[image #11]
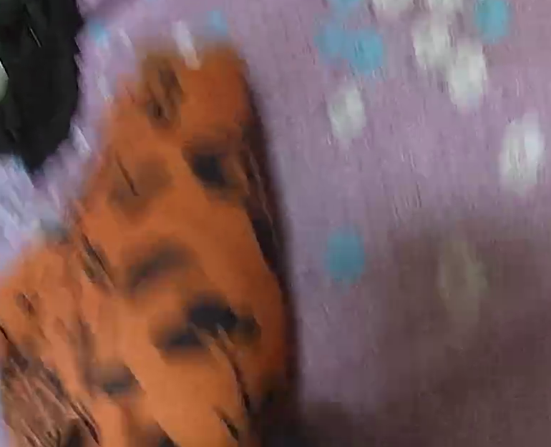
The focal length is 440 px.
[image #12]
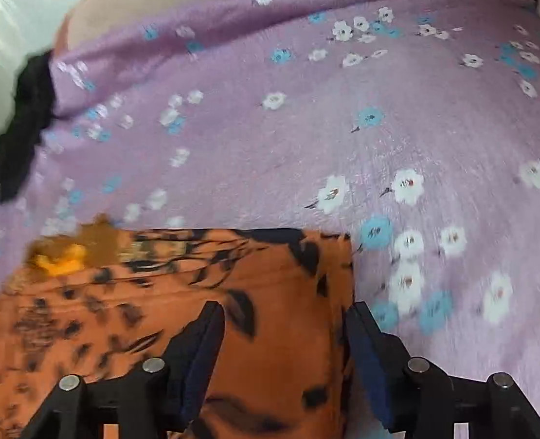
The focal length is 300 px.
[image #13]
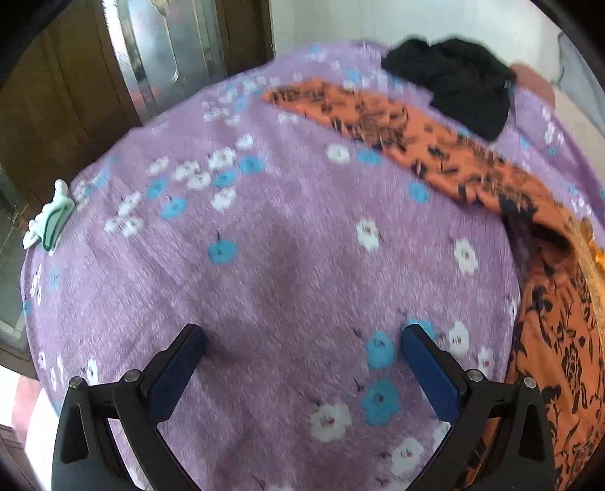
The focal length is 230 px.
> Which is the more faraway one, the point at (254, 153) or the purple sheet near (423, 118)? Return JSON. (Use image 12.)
{"result": "point at (254, 153)"}
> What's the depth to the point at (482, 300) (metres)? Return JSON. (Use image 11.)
{"result_m": 0.113}
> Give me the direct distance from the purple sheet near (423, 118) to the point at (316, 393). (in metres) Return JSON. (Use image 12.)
{"result_m": 0.196}
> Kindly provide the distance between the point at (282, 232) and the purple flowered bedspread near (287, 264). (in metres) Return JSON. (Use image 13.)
{"result_m": 0.024}
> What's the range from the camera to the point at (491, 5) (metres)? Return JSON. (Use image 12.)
{"result_m": 0.226}
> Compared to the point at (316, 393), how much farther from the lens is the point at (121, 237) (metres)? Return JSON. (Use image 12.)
{"result_m": 0.107}
